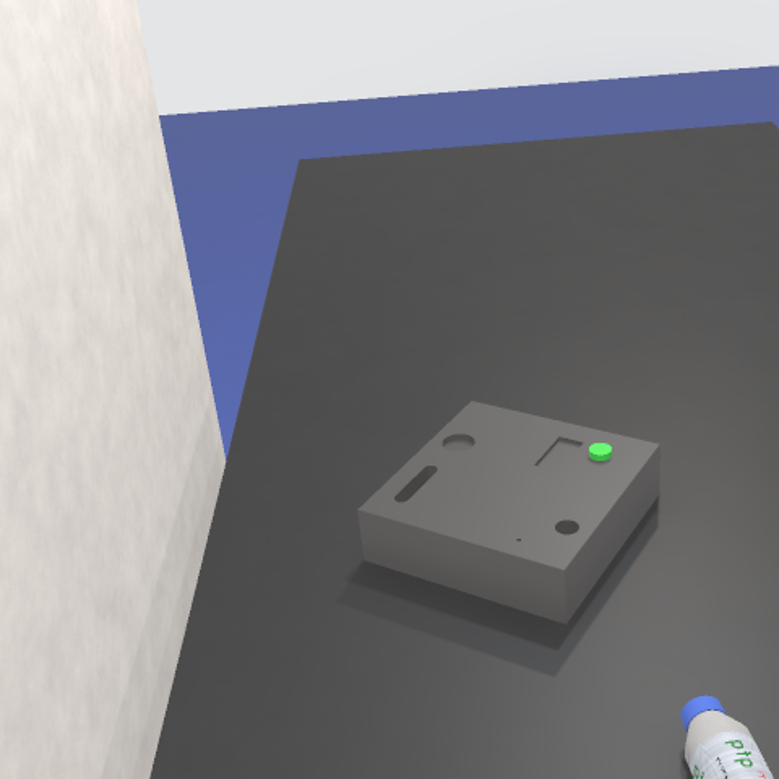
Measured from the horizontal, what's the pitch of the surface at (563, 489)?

about 0 degrees

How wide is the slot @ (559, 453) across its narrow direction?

about 1 in

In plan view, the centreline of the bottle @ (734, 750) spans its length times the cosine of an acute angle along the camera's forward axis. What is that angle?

about 4 degrees

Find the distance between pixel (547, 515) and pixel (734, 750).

about 11 in

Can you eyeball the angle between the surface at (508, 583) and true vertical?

about 0 degrees

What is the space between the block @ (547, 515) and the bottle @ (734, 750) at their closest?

about 6 in

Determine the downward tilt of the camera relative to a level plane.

about 29 degrees

